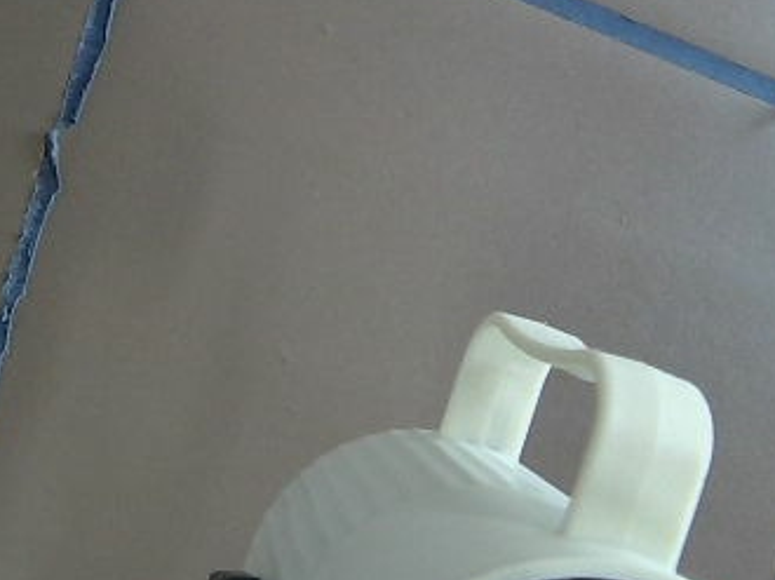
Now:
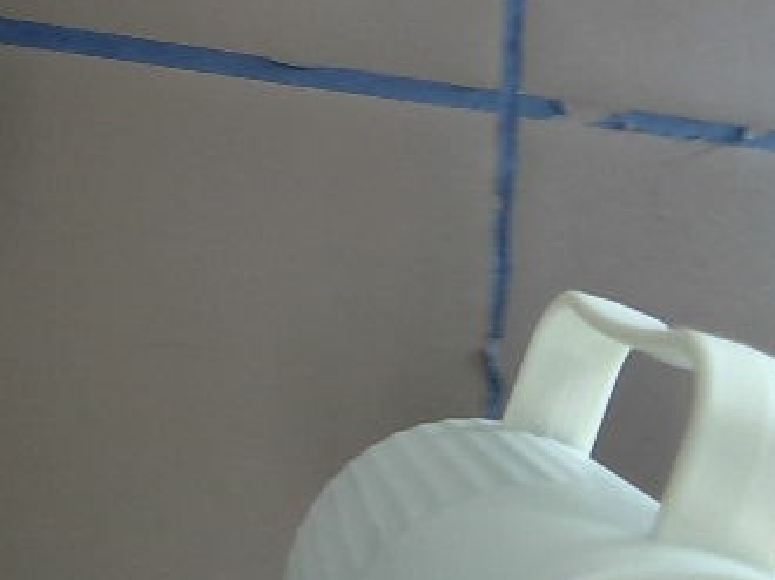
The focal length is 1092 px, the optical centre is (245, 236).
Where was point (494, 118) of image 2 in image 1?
out of view
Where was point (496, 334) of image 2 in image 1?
[69, 118]
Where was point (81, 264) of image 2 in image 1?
out of view
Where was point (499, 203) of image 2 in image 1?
out of view
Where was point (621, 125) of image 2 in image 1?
out of view
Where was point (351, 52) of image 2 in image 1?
out of view
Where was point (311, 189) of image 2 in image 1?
out of view
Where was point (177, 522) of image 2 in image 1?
out of view
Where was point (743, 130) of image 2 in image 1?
out of view
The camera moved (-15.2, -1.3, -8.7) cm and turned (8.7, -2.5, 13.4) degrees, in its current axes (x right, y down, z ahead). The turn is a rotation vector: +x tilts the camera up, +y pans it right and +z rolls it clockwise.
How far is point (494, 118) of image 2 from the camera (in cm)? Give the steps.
In image 1: out of view, so can't triangulate
Depth by eye ≈ 47.1 cm
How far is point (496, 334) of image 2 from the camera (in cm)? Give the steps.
In image 1: (69, 118)
Lens distortion: small
Corrected for the turn = (69, 118) rotated by (-8.7, 2.5, -13.4) degrees = (114, 321)
Shift in x = 114 - 496 = -382 px
Pixels from centre = 114 - 245 = -131 px
Depth = (focal length · move right - pixels from centre · move ahead) / shift = (1092 · (-15.2) - (-131) · (-8.7)) / (-382) = (-16598.4 - 1139.7) / (-382) = -17738.1 / (-382) = 46.4 cm
